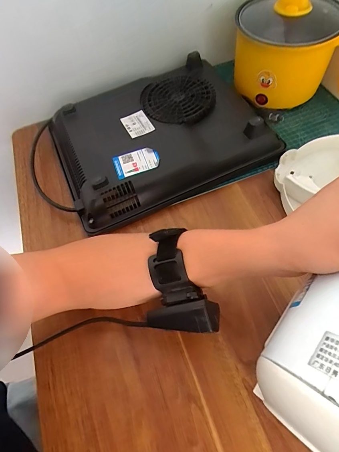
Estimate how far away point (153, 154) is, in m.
0.469
